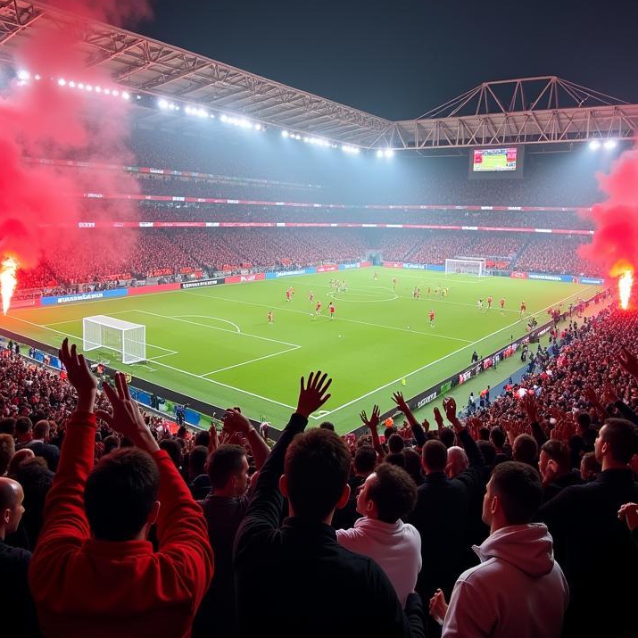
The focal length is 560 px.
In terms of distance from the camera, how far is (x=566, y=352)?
83.9 ft

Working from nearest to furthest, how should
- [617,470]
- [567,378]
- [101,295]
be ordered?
[617,470], [567,378], [101,295]

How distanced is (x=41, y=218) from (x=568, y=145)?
6616 centimetres

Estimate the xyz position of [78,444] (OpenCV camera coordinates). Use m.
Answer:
(-1.23, 0.64, 2.86)

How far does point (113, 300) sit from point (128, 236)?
14812mm

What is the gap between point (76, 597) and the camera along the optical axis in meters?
2.15

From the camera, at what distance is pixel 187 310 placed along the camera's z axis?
137 ft

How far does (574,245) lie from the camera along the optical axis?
234 ft

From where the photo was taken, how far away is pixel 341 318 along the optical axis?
40.8m

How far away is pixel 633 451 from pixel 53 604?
4.18m

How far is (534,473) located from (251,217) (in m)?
75.3

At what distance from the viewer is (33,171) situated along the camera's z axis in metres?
47.1

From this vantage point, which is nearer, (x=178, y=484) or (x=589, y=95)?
(x=178, y=484)

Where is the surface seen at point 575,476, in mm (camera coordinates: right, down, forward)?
(2420, 1479, 5385)

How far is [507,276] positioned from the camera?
69771 millimetres

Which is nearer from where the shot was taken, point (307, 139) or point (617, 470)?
point (617, 470)

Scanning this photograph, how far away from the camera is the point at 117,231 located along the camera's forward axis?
2247 inches

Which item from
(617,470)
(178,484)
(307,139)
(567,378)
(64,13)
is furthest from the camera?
(307,139)

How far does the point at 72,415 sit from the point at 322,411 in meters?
20.3

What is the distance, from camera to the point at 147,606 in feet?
7.02

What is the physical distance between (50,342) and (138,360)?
21.4ft

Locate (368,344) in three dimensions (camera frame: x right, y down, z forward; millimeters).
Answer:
(2955, 1503, 33339)

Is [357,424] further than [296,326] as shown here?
No
